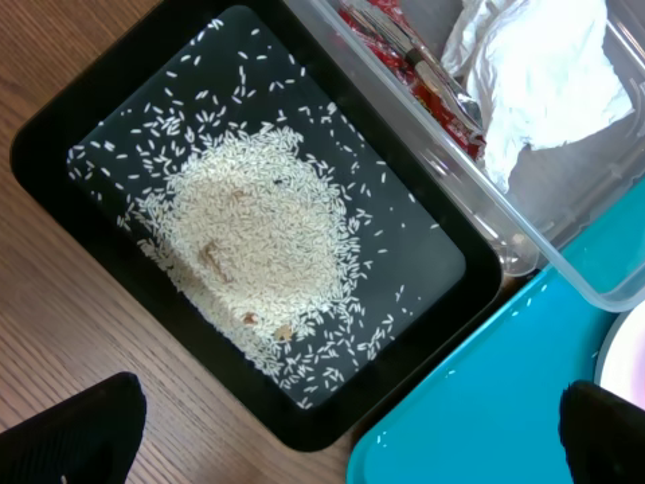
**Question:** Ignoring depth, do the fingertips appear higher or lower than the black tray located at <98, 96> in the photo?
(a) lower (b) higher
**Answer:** a

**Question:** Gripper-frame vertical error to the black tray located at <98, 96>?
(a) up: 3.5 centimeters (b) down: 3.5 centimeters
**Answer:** a

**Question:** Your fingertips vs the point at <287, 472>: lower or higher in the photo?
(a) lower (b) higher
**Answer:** b

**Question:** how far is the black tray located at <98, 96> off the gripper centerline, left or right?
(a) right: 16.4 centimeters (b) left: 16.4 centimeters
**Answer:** b

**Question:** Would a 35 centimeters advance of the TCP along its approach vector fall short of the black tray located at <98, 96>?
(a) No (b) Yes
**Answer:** a

